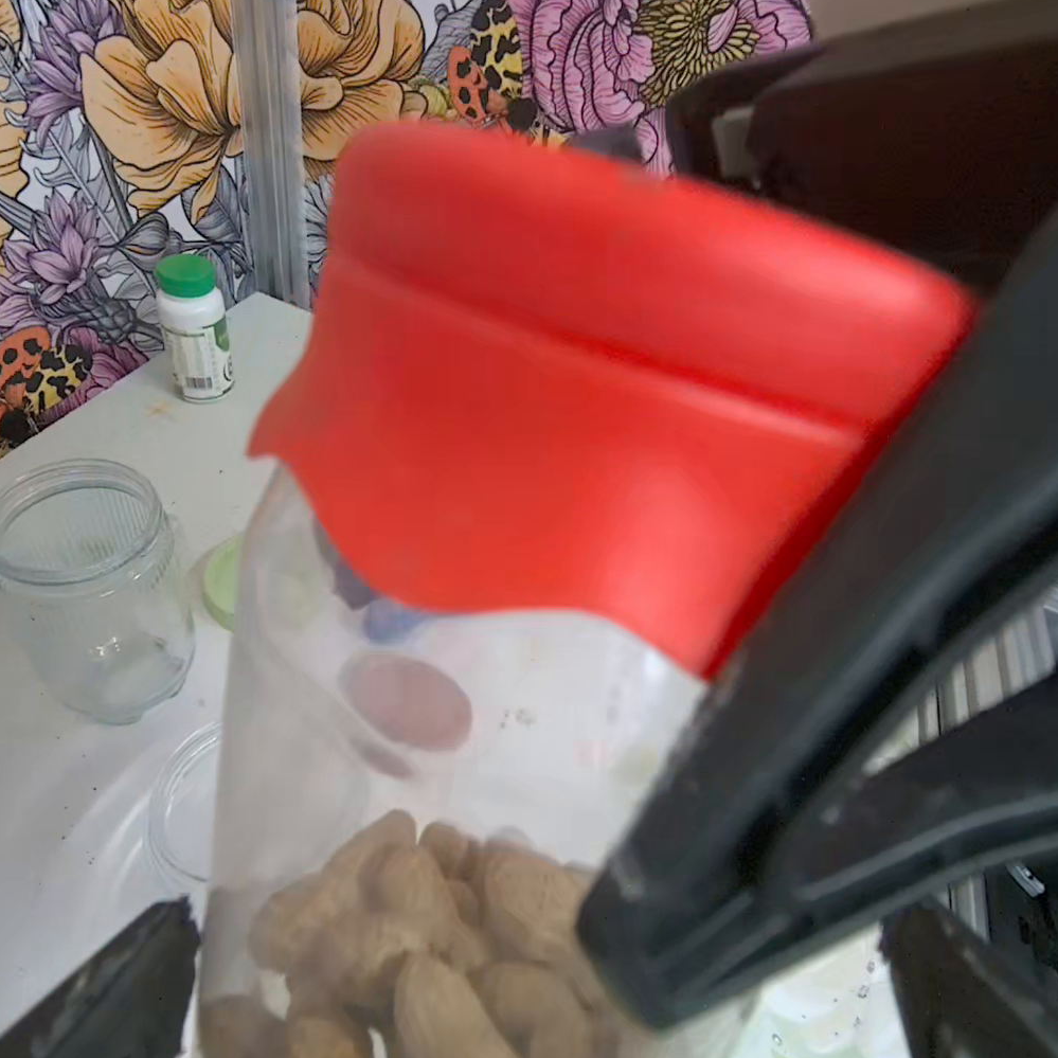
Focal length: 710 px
Q1. I'd like the real length of the empty lidless jar at (89,586), please. (in cm) Roughly is fine. Spell it out.
A1. Fourteen centimetres.

Q2. Range to the empty lidless jar at (89,586) in cm? Roughly is fine. Spell it out.
A2. Thirty-three centimetres.

